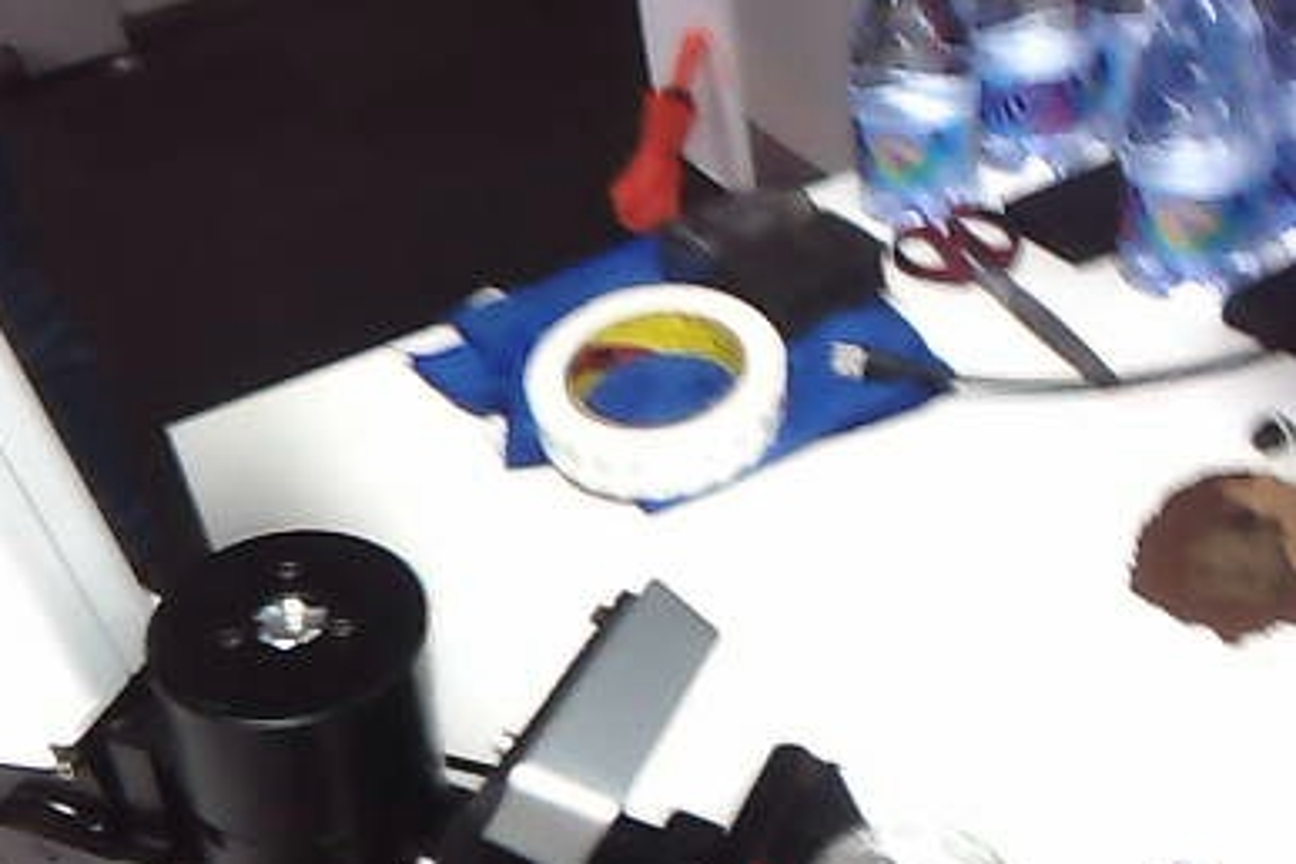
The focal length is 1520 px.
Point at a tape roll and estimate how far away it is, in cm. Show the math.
Location: (704, 450)
Edges: (527, 391), (781, 391)
Size in pixels = 781 - 527 = 254 px
True size ~ 11.2 cm
Depth = focal length * true size / size in pixels = 1520 * 11.2 / 254 = 67.0 cm
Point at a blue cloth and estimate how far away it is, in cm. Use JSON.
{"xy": [473, 373], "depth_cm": 76.7}
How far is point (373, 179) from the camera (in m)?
2.926
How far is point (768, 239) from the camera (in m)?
0.744
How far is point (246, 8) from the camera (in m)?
3.802
